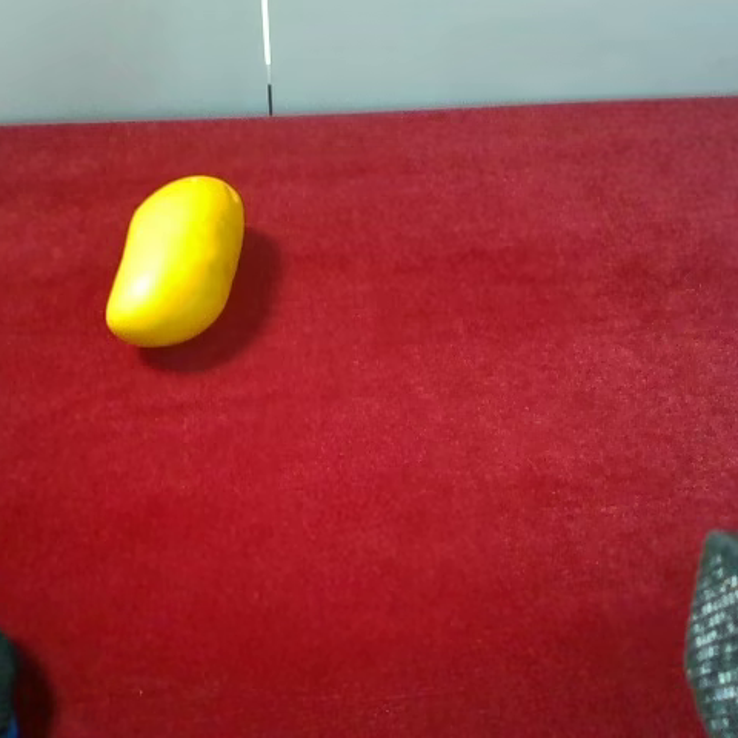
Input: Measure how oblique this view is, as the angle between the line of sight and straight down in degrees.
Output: 42
